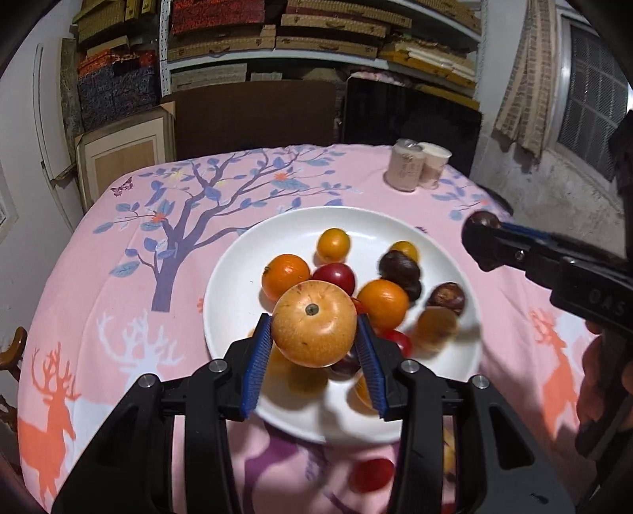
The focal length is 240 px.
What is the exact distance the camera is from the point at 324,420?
0.14 meters

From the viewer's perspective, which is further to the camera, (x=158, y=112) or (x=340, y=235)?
(x=158, y=112)

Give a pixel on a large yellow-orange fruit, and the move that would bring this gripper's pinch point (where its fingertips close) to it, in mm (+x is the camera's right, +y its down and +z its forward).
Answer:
[313, 322], offset (1, -8, -26)

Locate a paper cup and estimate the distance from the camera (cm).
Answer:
(433, 164), 40.9 cm

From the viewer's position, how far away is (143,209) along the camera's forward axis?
0.33 metres

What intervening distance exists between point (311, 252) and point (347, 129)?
107.0 centimetres

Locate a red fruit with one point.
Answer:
(371, 475)

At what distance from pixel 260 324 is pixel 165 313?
0.16 metres

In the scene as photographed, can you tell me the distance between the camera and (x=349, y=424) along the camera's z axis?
0.14m

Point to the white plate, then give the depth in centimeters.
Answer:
(237, 273), 23.0 centimeters

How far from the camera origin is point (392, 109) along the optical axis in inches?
41.55

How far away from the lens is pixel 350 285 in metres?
0.21

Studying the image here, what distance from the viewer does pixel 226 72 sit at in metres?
0.88

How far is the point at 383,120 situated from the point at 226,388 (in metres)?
1.34

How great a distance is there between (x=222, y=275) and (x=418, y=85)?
1.56 metres

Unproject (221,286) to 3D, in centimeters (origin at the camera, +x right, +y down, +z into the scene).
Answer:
(-8.2, 2.3, 20.8)

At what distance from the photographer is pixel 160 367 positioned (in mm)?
168

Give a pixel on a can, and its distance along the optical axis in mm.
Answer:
(404, 171), 403 mm

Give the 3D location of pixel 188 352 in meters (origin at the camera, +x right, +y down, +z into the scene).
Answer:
(-0.109, 0.081, 0.184)

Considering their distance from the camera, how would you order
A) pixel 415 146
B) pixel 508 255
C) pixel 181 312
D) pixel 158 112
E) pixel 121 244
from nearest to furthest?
pixel 508 255 → pixel 181 312 → pixel 121 244 → pixel 415 146 → pixel 158 112

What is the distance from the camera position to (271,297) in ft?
0.67

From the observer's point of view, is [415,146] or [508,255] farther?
[415,146]
